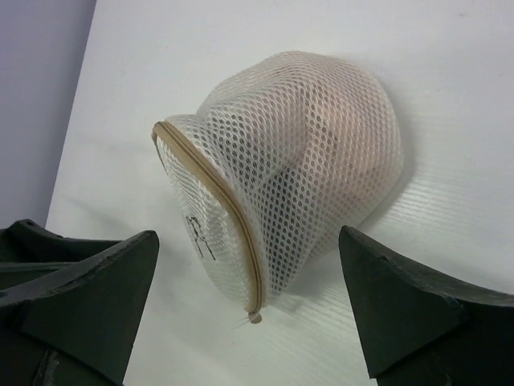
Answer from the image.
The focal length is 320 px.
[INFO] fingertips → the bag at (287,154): 7.5 cm
